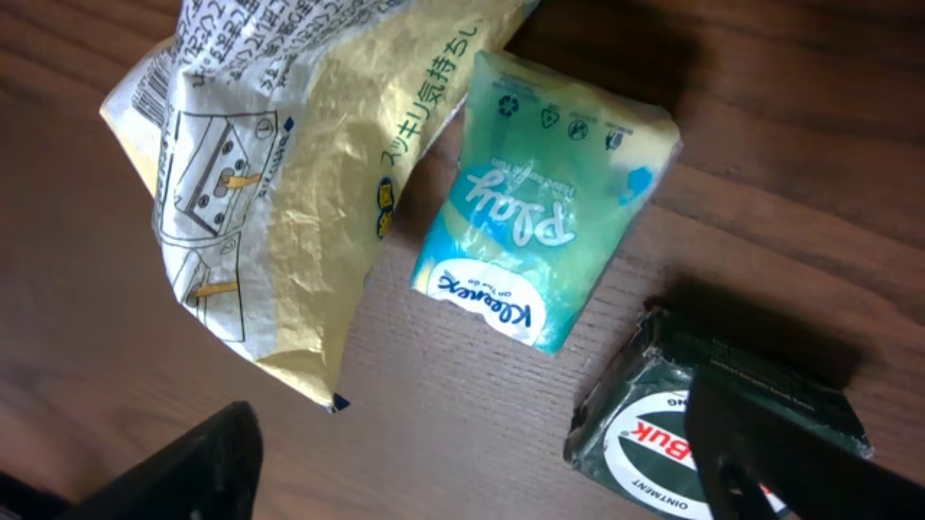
Please, the length of the teal tissue pack? A rough figure will do.
Answer:
0.07 m
Check whether the teal tissue pack measures more than 0.022 m from side to side.
Answer:
yes
What is the depth value of the teal tissue pack? A rough figure will do.
Answer:
0.12 m
What is the distance between the camera and the yellow-and-white snack bag? A rough figure will do.
Answer:
0.11 m
